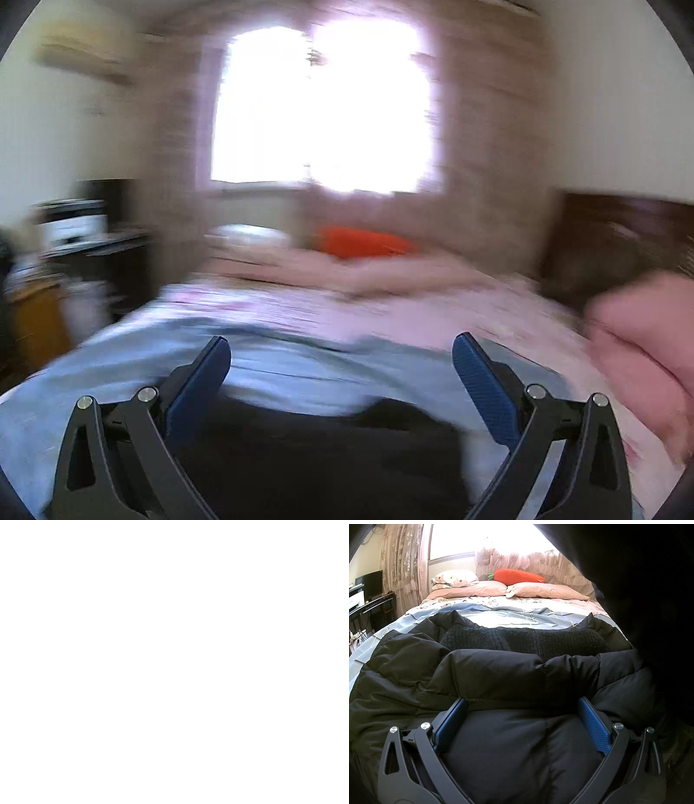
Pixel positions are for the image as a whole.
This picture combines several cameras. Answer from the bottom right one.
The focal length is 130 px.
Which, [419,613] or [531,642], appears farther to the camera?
[419,613]

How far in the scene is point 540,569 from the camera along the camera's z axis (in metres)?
1.084

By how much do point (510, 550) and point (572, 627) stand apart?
1226 millimetres

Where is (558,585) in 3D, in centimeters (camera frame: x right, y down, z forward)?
(34.0, -69.4, 104.0)

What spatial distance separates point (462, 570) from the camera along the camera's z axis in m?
0.818

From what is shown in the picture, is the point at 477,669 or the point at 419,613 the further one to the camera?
the point at 419,613

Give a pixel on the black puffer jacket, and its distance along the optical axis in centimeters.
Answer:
[517, 675], 10.6 centimeters

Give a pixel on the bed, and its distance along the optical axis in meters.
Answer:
(513, 610), 0.505 meters

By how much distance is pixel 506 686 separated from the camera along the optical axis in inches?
4.15

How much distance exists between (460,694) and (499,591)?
0.939 m

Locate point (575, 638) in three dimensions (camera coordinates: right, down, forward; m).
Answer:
(0.086, -0.036, 0.197)

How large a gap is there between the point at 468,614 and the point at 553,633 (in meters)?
0.368

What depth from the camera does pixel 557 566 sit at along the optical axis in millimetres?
1067

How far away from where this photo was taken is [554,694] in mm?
110

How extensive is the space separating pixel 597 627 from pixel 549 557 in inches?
48.91

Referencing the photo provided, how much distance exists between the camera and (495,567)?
101.7 centimetres

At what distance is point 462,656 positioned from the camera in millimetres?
108

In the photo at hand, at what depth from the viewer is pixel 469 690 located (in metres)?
0.104

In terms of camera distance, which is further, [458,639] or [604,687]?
[458,639]
